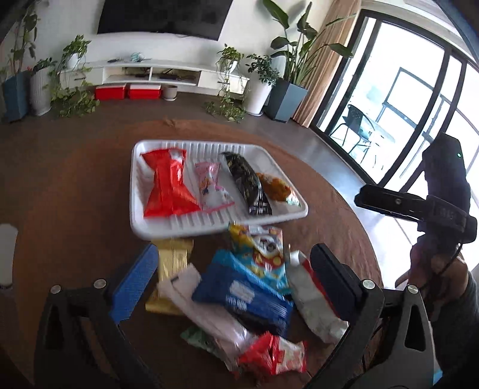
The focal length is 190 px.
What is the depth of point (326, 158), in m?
1.95
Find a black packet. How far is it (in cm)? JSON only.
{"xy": [248, 185], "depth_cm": 30.7}
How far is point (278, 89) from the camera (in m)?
1.96
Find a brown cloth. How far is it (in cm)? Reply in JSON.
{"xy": [75, 194], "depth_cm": 21.4}
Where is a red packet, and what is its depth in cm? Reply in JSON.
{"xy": [168, 185], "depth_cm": 23.9}
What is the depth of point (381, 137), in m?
1.75
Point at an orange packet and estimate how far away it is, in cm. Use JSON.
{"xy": [275, 188], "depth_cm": 31.8}
